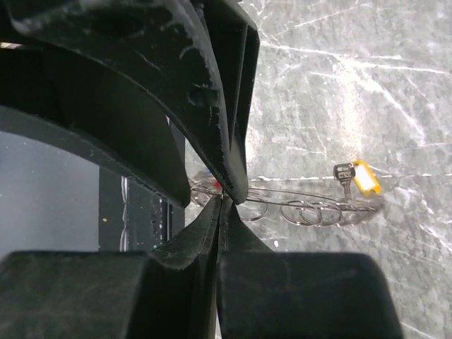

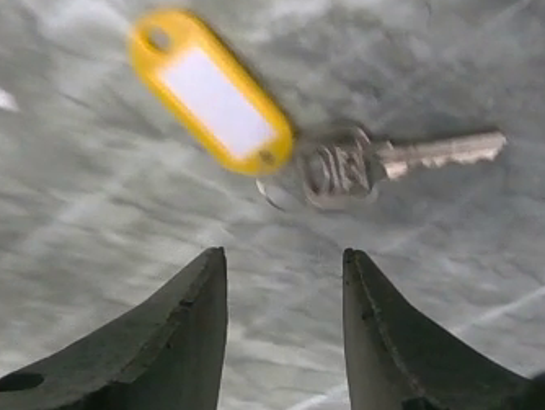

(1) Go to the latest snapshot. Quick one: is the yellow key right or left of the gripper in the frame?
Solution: left
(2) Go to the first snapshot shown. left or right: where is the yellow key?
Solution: right
